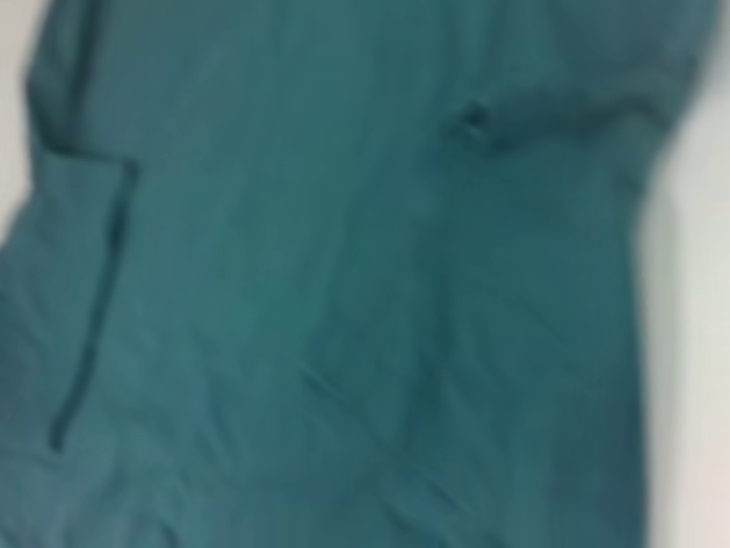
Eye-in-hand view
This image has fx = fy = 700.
(1) How far apart, point to point, are the surface at (244, 475) and the surface at (649, 373)?
Solution: 210 millimetres
(2) If I'm looking through this camera, how far away is the surface at (72, 485)?
Solution: 436 millimetres
(3) Give me the difference in range between the surface at (244, 128) and the surface at (682, 60), the first being farther.
Solution: 134 millimetres
(4) For this image, determine the depth of the surface at (134, 225).
Solution: 468 millimetres
(5) I need to know which is nearer the camera, the surface at (649, 373) or the surface at (244, 475).
Solution: the surface at (649, 373)
(6) Guess how far the surface at (246, 217) is from the lens.
Solution: 411 millimetres
